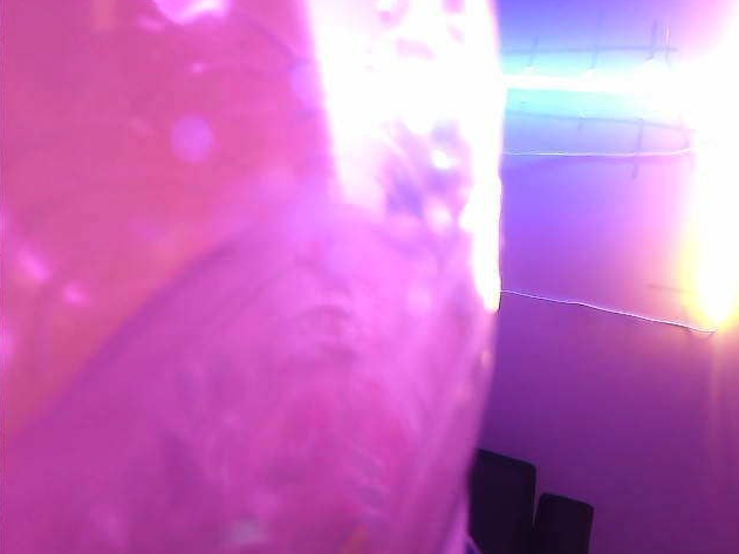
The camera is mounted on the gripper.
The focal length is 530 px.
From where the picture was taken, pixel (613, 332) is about 62.4 inches away.
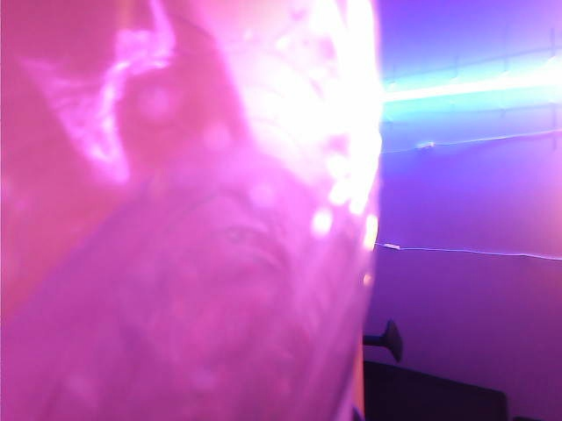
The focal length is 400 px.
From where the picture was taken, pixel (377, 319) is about 68.0 inches away.
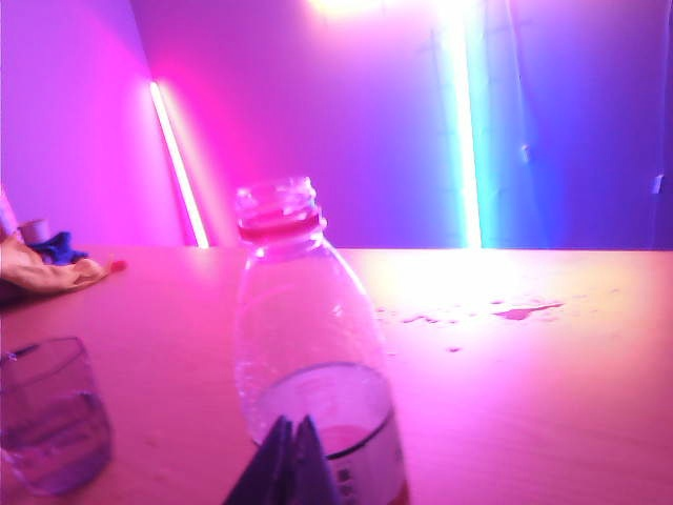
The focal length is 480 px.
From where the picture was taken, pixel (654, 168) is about 60.8 inches away.
